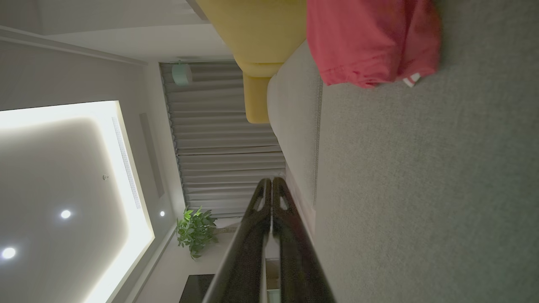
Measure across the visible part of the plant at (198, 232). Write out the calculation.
Real span ≈ 58.2 cm
Edge pixels: (177, 236), (213, 230)
Span in the image = √((213 - 177)² + (236 - 230)²) = 36 px
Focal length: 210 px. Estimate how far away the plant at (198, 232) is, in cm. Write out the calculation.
Distance from the camera = focal length × real span / span in the image = 210 × 58.2 / 36 = 339.5 cm
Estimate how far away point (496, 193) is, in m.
0.10
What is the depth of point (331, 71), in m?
0.22
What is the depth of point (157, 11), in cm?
149.0
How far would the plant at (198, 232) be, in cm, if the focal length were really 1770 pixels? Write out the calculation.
Distance from the camera = focal length × real span / span in the image = 1770 × 58.2 / 36 = 2861.5 cm
